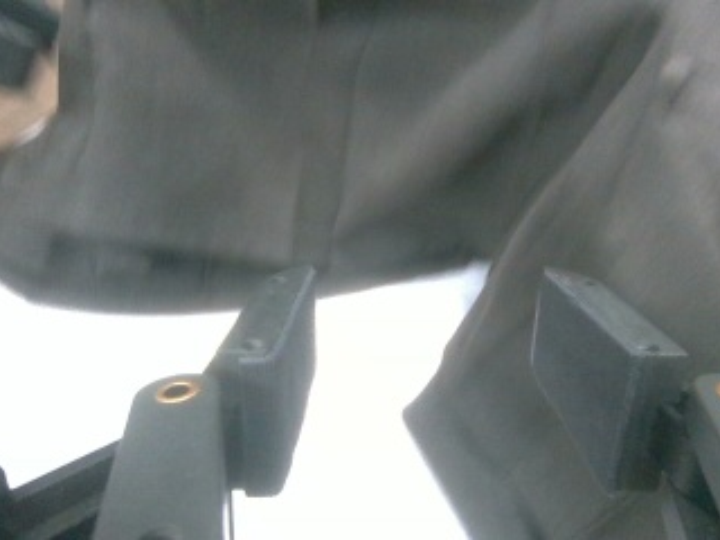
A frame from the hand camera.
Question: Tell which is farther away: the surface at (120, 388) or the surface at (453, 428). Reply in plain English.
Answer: The surface at (120, 388) lies farther out.

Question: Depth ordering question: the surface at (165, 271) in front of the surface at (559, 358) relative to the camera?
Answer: No

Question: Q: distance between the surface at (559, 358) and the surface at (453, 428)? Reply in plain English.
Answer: Close to 12.6 centimetres.

